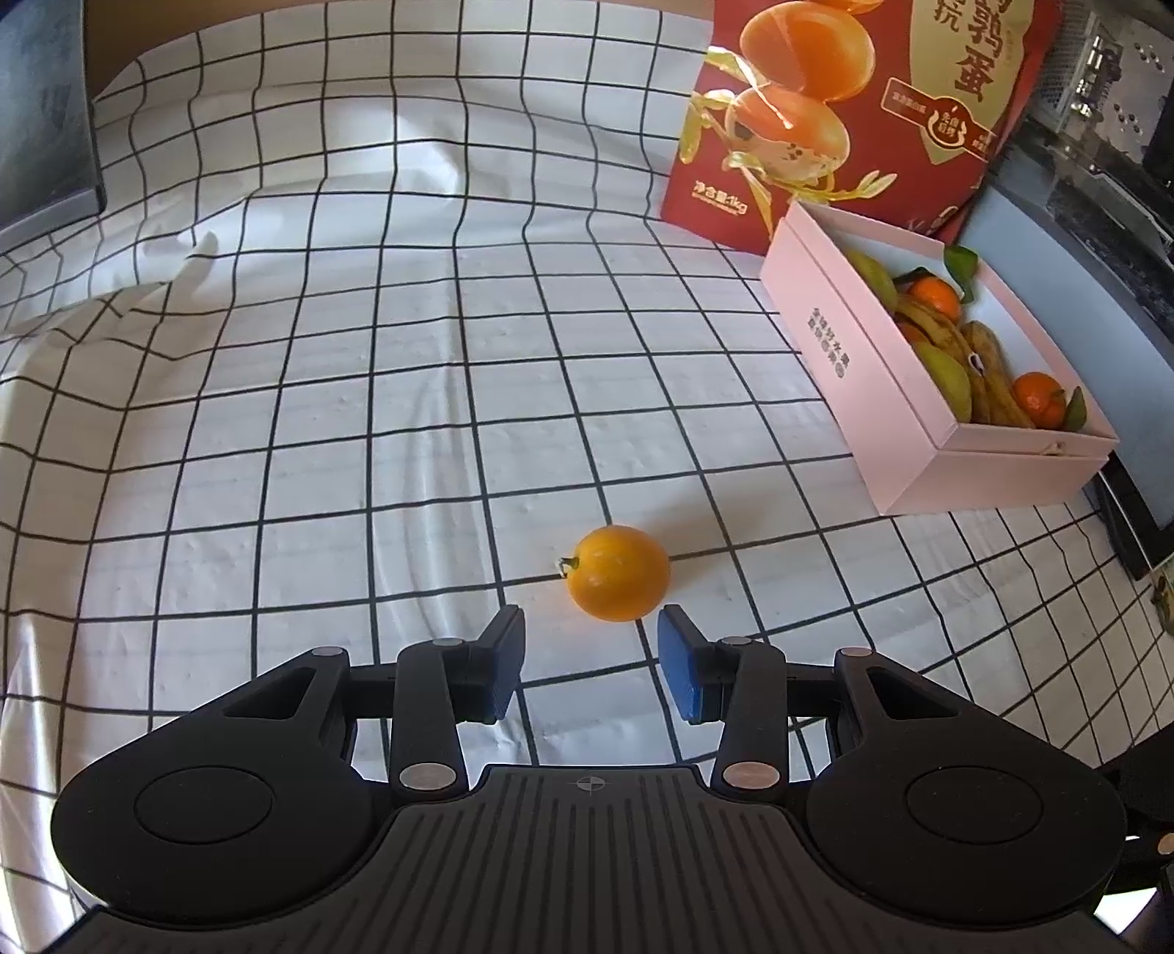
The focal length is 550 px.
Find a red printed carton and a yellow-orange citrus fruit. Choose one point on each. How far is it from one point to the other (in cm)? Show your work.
Red printed carton: pixel (844, 111), depth: about 26.6 cm
Yellow-orange citrus fruit: pixel (621, 573), depth: about 17.7 cm
Difference in the image plane: about 31.2 cm
Depth difference = 26.6 - 17.7 = 8.9 cm
Total distance = sqrt(difference in the image plane^2 + depth difference^2) = sqrt(31.2^2 + 8.9^2) = 32.4 cm
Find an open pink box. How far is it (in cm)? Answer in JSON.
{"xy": [866, 368], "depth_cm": 24.6}
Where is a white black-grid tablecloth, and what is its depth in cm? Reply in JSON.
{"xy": [331, 412], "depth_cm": 23.1}
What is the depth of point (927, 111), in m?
0.254
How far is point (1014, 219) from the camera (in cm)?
31.6
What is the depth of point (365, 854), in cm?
4.7
